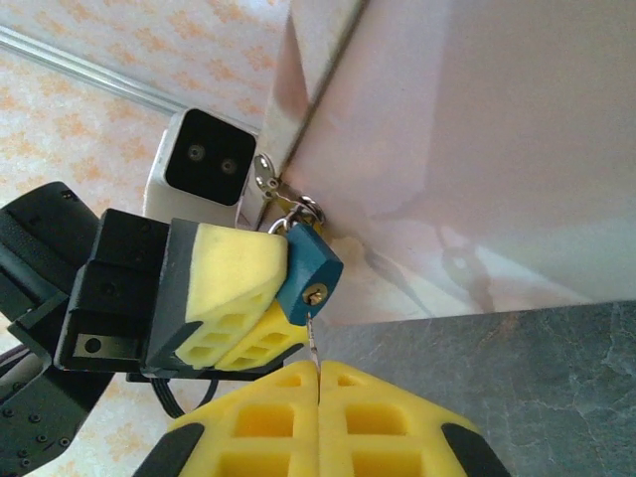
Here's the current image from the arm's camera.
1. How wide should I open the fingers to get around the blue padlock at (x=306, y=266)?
0.017m
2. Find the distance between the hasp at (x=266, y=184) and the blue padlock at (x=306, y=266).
0.040m
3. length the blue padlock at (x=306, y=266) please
0.029m
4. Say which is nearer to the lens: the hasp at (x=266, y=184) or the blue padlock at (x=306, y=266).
The blue padlock
